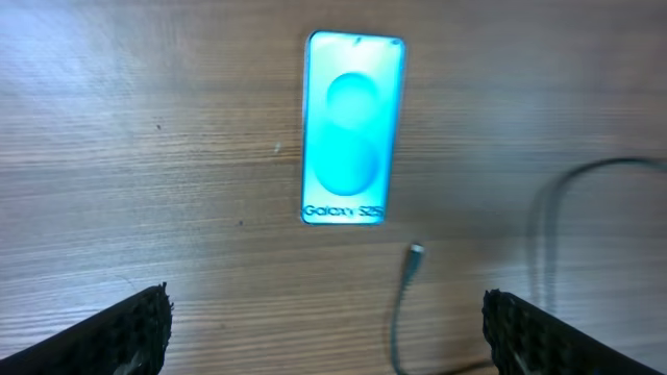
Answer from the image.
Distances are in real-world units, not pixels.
[request] Quick check: how far is the point at (447,303) from the point at (418,219)?
[reply] 0.10 meters.
[request] Tell me the distance from the camera to the point at (413,133).
[reply] 0.27 meters.
[request] Find the distance between the point at (418,219) and the camera.
[reply] 0.30 meters.
[request] What's the length of the vector from the point at (426,118) to the point at (619,159)?
[reply] 0.20 meters.
[request] Please report the distance between the lens and the point at (619,159).
[reply] 0.31 meters.
[request] Depth reading at the point at (489,149)?
[reply] 0.29 meters.
[request] At what distance from the camera does the point at (426,118) appear?
[reply] 0.27 meters.
